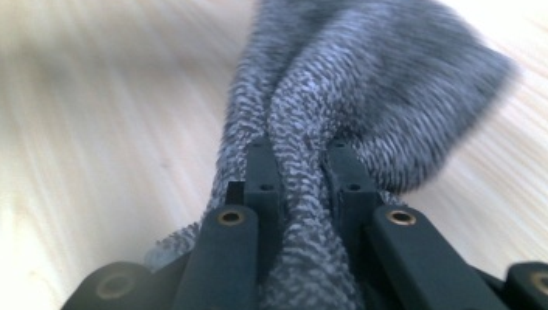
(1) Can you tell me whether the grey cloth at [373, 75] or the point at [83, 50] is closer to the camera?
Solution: grey cloth at [373, 75]
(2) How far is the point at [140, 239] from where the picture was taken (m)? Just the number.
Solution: 0.170
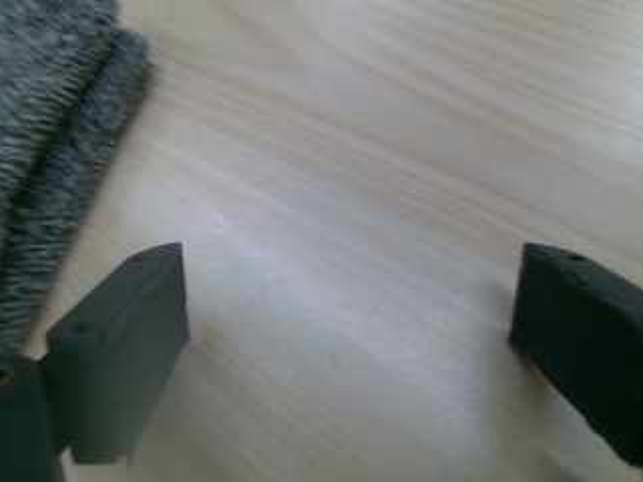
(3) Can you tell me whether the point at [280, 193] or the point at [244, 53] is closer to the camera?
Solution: point at [280, 193]
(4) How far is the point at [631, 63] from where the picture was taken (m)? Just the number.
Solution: 0.139
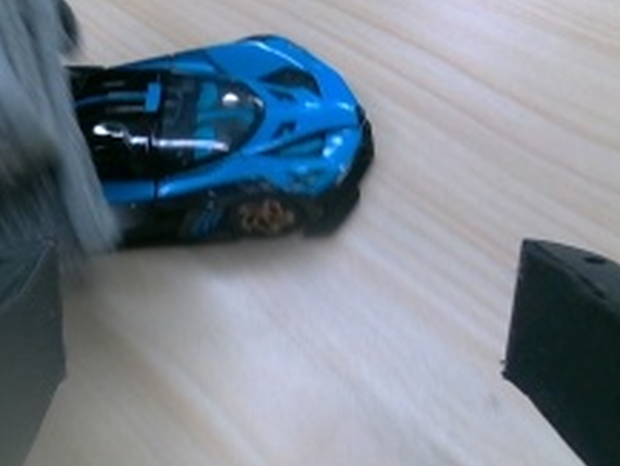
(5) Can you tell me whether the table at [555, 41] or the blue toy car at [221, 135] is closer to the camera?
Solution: blue toy car
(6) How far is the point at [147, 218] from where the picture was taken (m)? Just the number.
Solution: 0.182
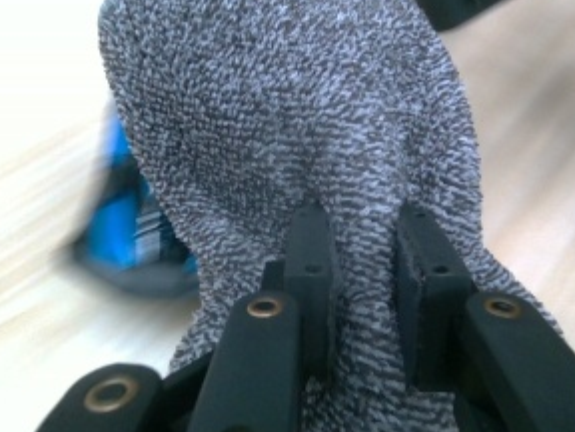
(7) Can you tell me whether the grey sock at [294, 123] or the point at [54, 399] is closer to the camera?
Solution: grey sock at [294, 123]
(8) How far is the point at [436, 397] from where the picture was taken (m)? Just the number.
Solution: 0.080
